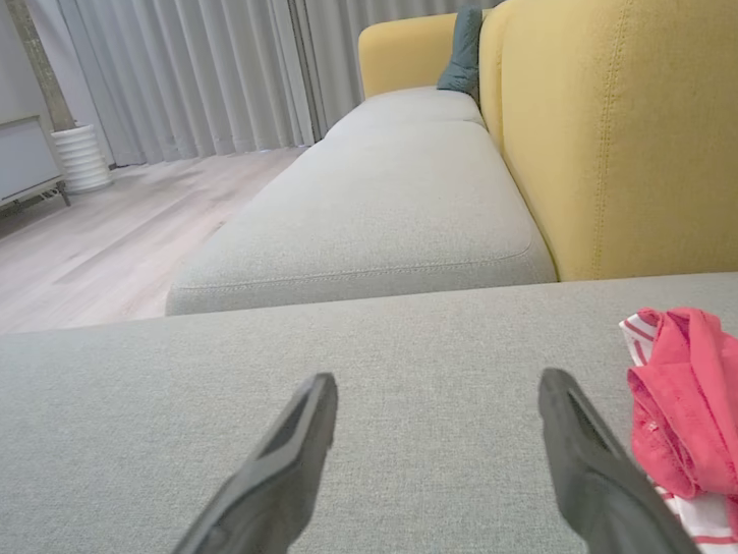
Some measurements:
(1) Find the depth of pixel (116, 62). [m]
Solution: Around 3.943 m.
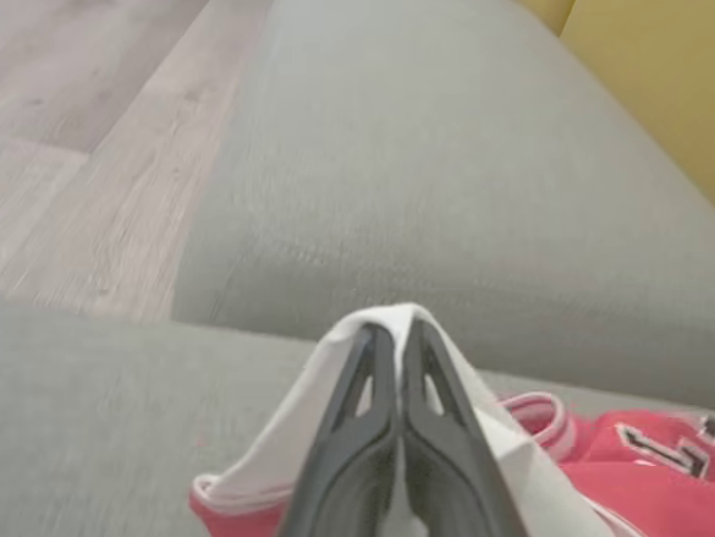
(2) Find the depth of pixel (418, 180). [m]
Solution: Around 0.498 m.
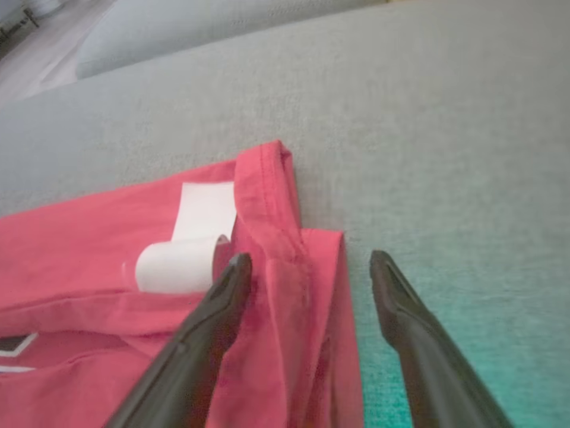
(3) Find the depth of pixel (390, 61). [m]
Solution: Around 0.202 m.
